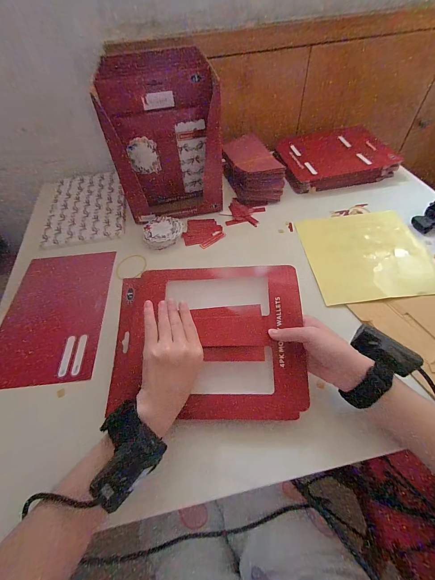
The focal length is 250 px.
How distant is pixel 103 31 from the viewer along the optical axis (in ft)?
1.703

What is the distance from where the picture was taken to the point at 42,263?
498 millimetres

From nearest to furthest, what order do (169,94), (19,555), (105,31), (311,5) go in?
(19,555)
(169,94)
(105,31)
(311,5)

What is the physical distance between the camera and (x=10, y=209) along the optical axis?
0.628 m

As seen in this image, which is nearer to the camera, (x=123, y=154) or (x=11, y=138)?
(x=123, y=154)

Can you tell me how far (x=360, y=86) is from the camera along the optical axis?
69.3 centimetres

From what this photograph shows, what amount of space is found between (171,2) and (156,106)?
0.804 ft

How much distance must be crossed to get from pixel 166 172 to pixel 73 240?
242 mm

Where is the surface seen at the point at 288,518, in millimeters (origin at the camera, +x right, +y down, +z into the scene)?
(98, 315, 352)

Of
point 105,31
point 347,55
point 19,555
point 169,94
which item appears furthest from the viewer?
point 347,55

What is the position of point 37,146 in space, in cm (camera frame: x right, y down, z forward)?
(-43.8, -34.9, 61.8)

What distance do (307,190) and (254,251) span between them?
0.245 m

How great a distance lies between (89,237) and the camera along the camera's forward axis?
54.2 centimetres

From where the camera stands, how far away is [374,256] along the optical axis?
486 mm

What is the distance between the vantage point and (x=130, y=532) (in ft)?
0.945

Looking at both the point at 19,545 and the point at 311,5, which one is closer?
the point at 19,545

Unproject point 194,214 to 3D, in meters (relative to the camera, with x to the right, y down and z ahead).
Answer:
(-0.054, -0.173, 0.584)

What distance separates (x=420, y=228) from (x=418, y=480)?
44.6 centimetres

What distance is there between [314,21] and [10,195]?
0.821 metres

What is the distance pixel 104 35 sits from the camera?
525 millimetres

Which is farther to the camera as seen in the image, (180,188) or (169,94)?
(180,188)

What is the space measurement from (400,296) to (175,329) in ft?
1.230

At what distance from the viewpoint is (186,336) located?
318 millimetres
